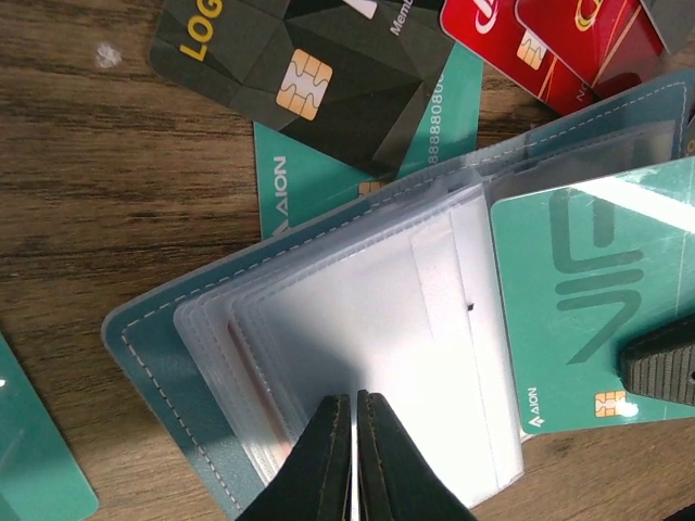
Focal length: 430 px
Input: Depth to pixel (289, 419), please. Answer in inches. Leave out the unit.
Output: 3.7
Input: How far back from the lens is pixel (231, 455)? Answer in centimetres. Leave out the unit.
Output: 9.7
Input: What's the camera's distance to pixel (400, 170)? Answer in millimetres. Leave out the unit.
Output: 97
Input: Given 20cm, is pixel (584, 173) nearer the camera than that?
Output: yes
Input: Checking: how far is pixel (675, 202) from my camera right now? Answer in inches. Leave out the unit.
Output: 3.6
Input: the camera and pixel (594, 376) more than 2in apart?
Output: yes
